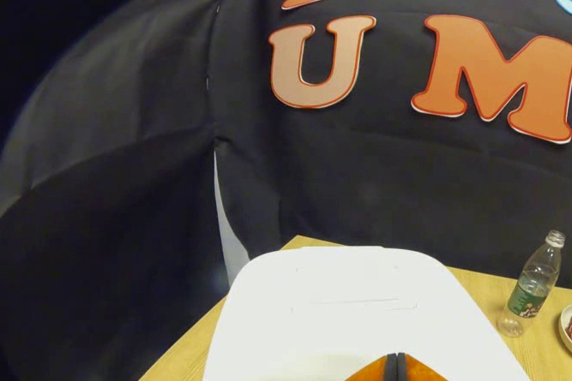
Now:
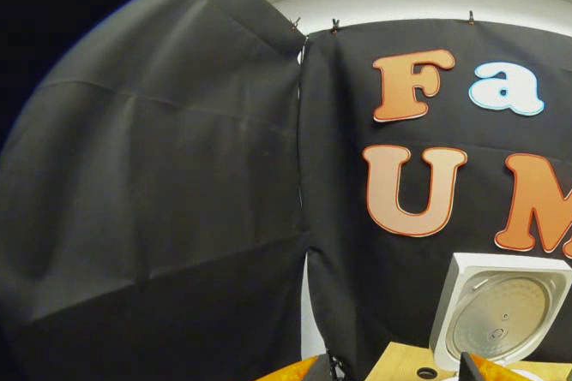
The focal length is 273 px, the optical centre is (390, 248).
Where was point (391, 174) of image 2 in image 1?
[294, 50]
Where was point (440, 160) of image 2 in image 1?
[345, 28]
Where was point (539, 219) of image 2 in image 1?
[472, 80]
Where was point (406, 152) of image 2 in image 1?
[309, 28]
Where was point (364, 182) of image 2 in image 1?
[269, 65]
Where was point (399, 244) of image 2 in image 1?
[305, 120]
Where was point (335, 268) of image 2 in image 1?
[251, 158]
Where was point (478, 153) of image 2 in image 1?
[392, 18]
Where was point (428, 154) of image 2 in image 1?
[332, 25]
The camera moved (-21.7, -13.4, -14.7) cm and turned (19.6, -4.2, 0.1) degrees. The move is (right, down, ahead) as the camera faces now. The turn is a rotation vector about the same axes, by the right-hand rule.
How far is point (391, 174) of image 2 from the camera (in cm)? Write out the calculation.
Match in image 1: (294, 50)
Lens distortion: too large to triangulate
Estimated depth ~ 84.4 cm
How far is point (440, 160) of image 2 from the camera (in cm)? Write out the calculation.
Match in image 1: (345, 28)
Lens distortion: too large to triangulate
Estimated depth ~ 77.1 cm
